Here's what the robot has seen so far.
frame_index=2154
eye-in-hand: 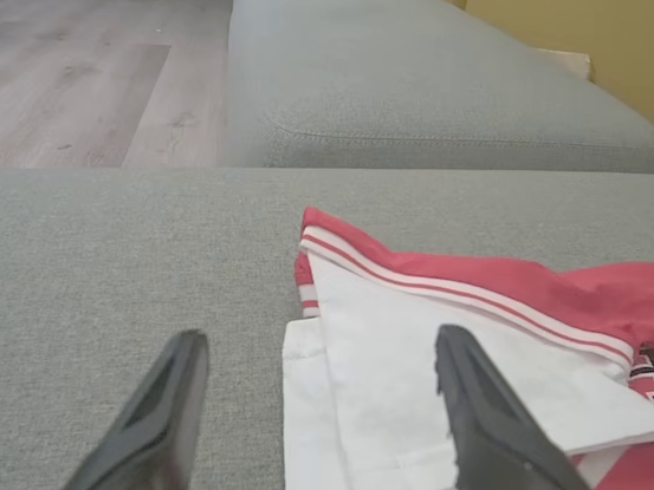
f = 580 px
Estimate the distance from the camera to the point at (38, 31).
2.408 m
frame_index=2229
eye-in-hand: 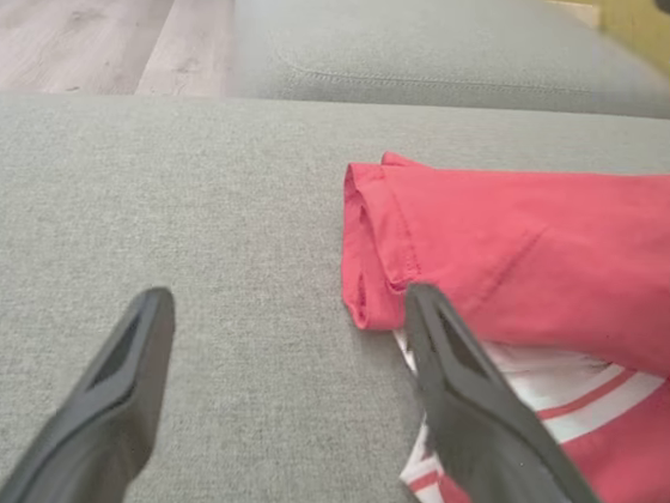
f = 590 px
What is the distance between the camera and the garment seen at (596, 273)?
0.223 m
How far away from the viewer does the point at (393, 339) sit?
0.251 m
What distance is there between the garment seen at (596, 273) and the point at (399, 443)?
0.096 m
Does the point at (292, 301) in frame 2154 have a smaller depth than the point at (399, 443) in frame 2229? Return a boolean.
false
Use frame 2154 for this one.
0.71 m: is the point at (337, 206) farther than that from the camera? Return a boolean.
false
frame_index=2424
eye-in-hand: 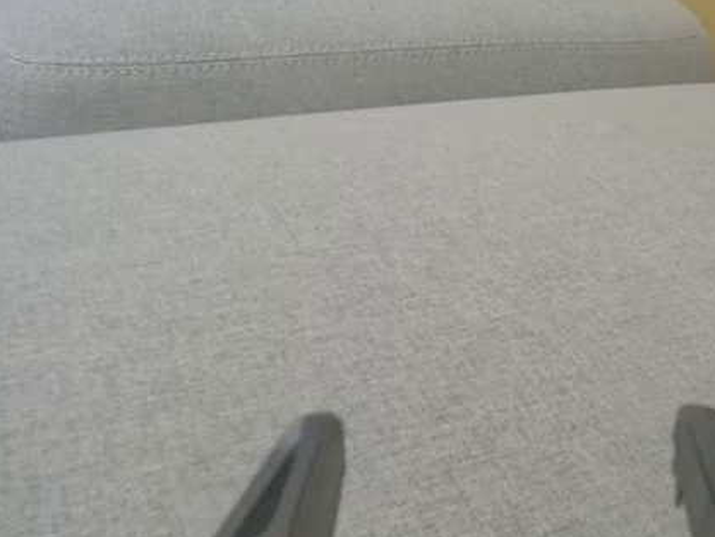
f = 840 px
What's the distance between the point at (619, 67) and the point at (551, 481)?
0.503 m
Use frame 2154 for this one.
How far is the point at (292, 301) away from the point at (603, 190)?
0.298 m
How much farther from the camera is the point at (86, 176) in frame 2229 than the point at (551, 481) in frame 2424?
0.149 m
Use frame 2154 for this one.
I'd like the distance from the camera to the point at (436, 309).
0.256 m
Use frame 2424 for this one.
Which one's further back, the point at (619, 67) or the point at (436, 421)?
the point at (619, 67)
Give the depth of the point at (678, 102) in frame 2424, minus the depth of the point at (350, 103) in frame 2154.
-0.300 m
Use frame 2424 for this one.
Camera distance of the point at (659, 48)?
0.629 m
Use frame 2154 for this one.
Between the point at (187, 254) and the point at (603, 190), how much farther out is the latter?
0.136 m
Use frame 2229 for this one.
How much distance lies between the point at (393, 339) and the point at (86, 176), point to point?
0.200 m
